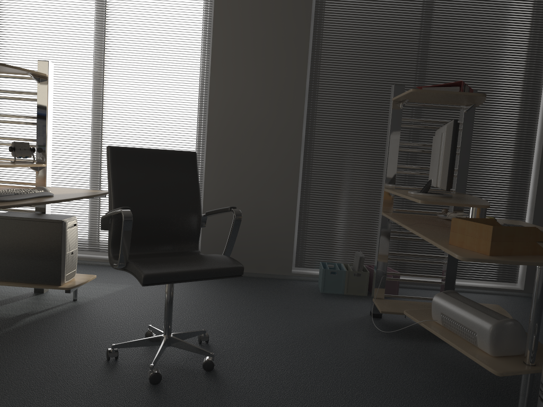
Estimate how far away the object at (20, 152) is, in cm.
303.7
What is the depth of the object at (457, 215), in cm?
301.5
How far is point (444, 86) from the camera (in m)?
2.803
